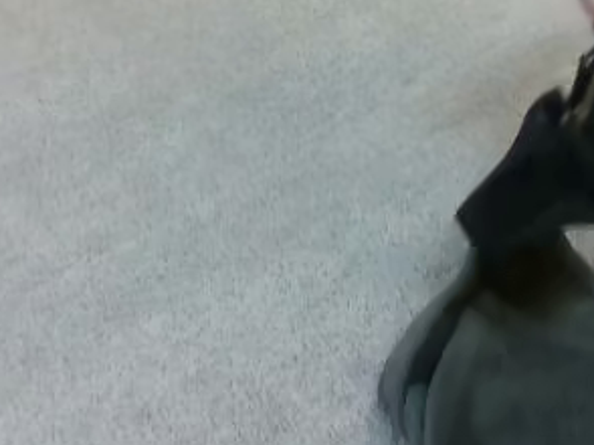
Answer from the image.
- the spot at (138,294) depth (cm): 53.5
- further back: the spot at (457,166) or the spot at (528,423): spot at (457,166)
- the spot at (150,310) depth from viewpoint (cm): 53.0
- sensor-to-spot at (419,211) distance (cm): 56.9
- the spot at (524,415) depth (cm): 48.4
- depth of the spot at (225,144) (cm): 59.5
